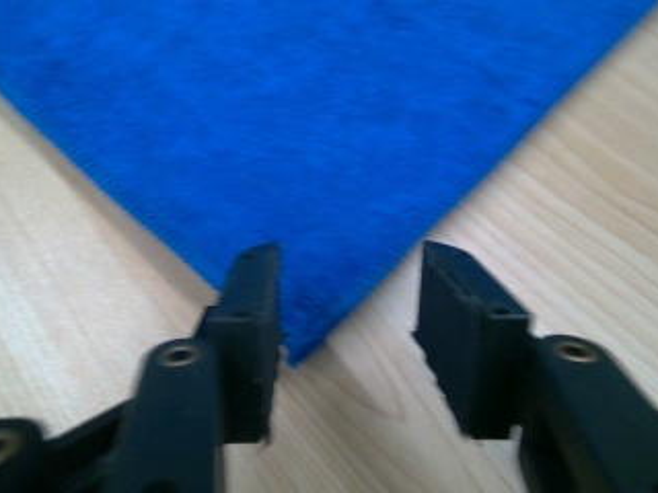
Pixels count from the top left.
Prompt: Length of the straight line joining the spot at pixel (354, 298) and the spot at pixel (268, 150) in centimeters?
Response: That's roughly 6.4 centimeters.

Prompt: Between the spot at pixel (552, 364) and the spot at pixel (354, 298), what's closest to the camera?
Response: The spot at pixel (552, 364) is in front.

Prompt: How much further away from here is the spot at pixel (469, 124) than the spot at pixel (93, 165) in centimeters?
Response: Around 2.4 centimeters deeper.

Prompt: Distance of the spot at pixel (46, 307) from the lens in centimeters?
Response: Maybe 13.3 centimeters.

